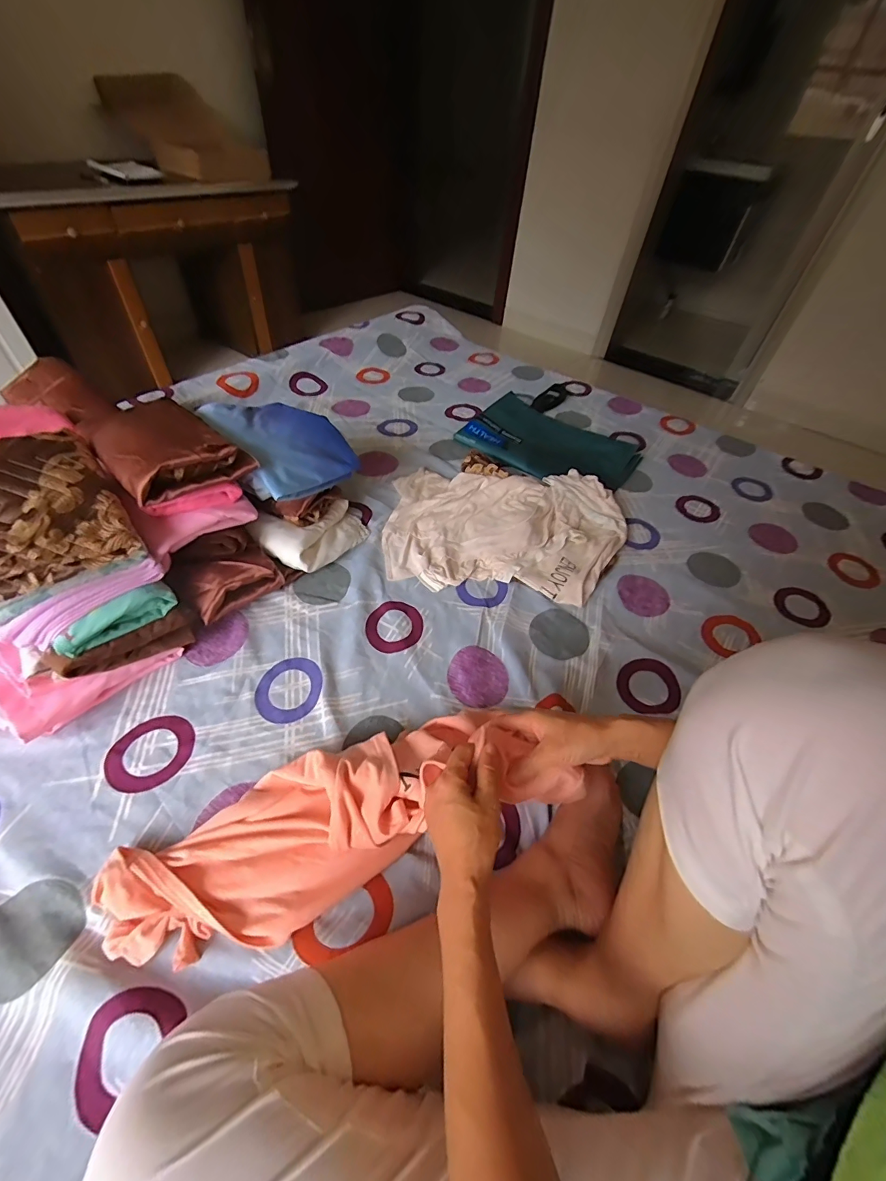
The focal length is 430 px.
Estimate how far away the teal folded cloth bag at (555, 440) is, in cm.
101.8
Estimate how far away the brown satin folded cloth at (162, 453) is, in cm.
59.0
